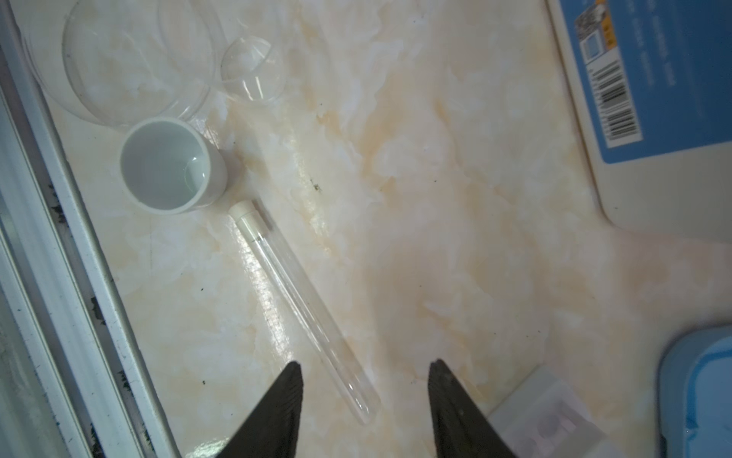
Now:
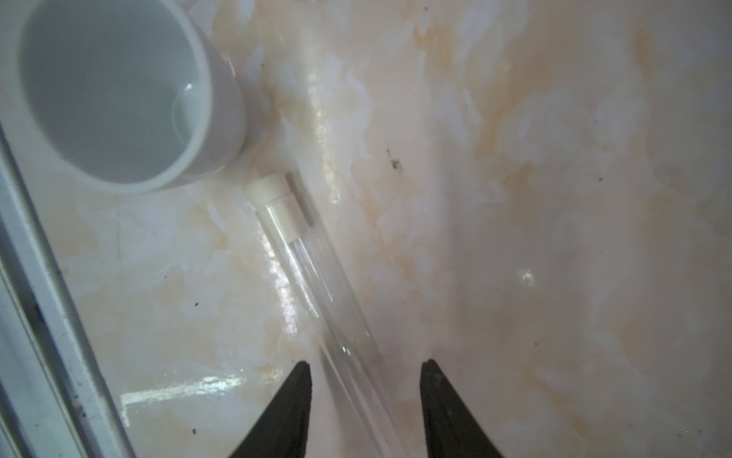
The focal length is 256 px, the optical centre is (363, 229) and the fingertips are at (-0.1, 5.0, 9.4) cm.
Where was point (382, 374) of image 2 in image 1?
[328, 320]
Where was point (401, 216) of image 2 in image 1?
[324, 216]
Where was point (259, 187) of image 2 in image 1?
[236, 208]
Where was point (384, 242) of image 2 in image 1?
[316, 233]
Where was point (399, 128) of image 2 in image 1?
[315, 167]
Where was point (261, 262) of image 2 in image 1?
[241, 255]
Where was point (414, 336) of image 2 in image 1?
[344, 290]
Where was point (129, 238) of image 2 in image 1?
[157, 252]
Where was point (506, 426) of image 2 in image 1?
[415, 346]
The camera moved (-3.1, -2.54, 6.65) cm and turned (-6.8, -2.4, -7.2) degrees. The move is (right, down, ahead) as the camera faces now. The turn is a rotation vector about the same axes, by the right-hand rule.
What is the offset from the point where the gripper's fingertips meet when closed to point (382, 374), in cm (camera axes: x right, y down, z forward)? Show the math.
Match in image 1: (328, 320)
Lens distortion: small
With the camera's turn undone = (328, 320) rotated by (6.8, 2.4, 7.2) degrees = (331, 283)
Shift in y = 283 - 374 = -91 px
Pixels from centre = 283 - 229 = 54 px
Depth = (focal length · move down - pixels from centre · move ahead) / shift = (256 · (-2.54) - 54 · 6.65) / (-91) = (-650.24 - 359.1) / (-91) = -1009.34 / (-91) = 11.1 cm
Right of the camera ≈ 0.8 cm
Down from the camera ≈ 5.9 cm
From the fingertips = (right, down, depth) - fingertips = (0.8, 5.9, 11.1) - (-0.1, 5.0, 9.4) = (0.9, 0.9, 1.7) cm
Would the fingertips close on that exact spot? maybe
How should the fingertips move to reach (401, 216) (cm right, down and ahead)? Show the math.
Match in image 1: (324, 216)
Lens distortion: small
With the camera's turn undone = (324, 216) rotated by (6.8, 2.4, 7.2) degrees = (338, 181)
Shift in x = 338 - 401 = -63 px
Pixels from centre = 338 - 363 = -25 px
Depth = (focal length · move right - pixels from centre · move ahead) / shift = (256 · (-3.1) - (-25) · 6.65) / (-63) = (-793.6 - (-166.25)) / (-63) = -627.35 / (-63) = 10.0 cm
Right of the camera = (x - centre x) · depth / focal length = (401 - 363) · 10.0 / 256 = 1.5 cm
Down from the camera = (y - centre y) · depth / focal length = (216 - 229) · 10.0 / 256 = -0.5 cm
From the fingertips = (right, down, depth) - fingertips = (1.5, -0.5, 10.0) - (-0.1, 5.0, 9.4) = (1.6, -5.5, 0.6) cm
Would the fingertips close on that exact spot? no
